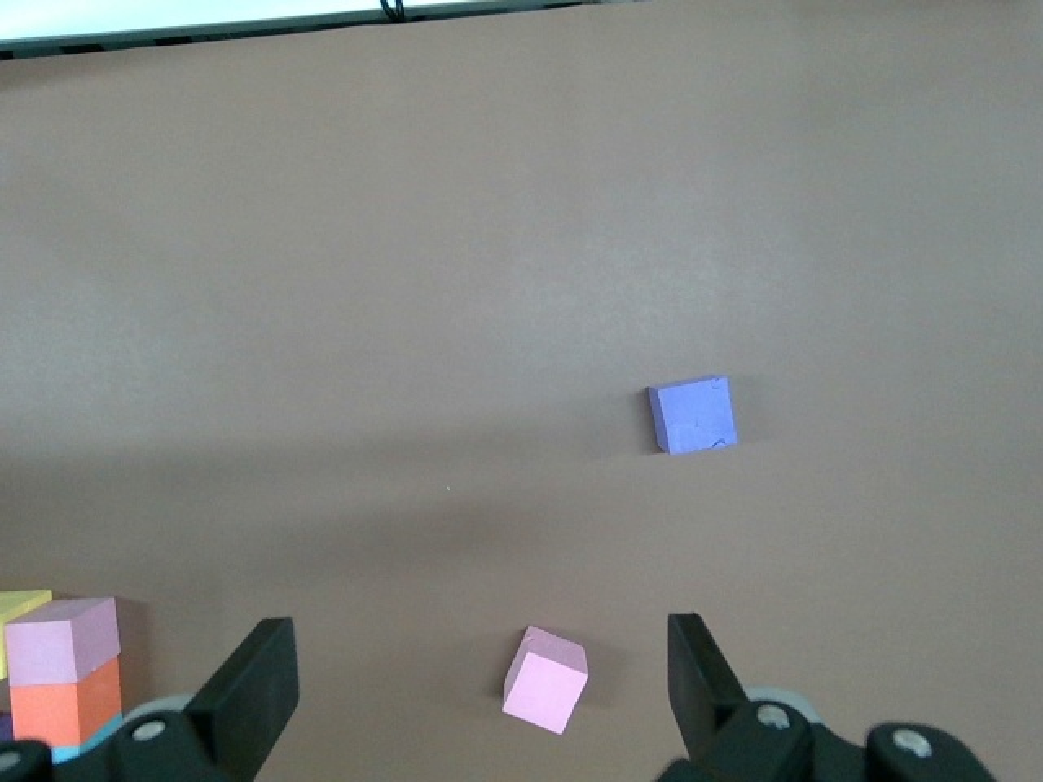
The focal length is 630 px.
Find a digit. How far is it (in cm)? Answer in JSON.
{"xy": [214, 706], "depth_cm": 11.3}
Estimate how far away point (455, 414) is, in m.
0.614
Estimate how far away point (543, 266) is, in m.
0.604
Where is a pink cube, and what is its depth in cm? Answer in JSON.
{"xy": [545, 680], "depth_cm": 56.3}
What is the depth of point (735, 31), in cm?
58.8
